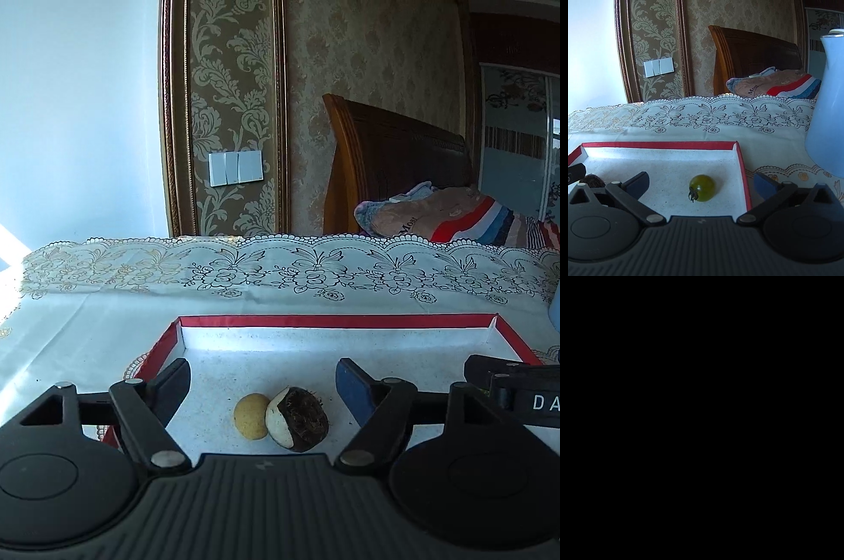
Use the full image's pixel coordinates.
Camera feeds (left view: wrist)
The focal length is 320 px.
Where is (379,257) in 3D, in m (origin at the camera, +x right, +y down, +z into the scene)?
(0.158, -0.035, 0.495)

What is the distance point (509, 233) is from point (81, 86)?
6.139ft

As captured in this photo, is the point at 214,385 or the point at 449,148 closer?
the point at 214,385

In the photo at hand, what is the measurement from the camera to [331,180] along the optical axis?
1162 millimetres

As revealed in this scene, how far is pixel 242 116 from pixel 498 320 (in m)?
0.81

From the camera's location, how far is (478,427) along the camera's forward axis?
6.3 cm

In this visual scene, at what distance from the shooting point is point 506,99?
2.40 metres

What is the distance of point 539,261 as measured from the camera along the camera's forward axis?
504mm

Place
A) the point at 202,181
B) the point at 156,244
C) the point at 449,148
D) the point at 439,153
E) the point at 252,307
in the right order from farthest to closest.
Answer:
1. the point at 449,148
2. the point at 439,153
3. the point at 202,181
4. the point at 156,244
5. the point at 252,307

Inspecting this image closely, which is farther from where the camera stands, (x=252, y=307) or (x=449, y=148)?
(x=449, y=148)

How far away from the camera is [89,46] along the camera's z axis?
0.52 metres

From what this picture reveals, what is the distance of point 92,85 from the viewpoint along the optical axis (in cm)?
56.5

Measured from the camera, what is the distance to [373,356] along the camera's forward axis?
275mm

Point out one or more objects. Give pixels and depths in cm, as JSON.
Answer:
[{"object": "small yellow fruit", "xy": [251, 416], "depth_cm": 19.5}]

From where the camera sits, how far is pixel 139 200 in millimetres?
741

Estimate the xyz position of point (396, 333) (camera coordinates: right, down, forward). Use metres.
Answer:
(0.108, 0.048, 0.281)

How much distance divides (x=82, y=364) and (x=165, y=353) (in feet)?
0.31

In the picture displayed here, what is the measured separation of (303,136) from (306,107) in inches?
4.33
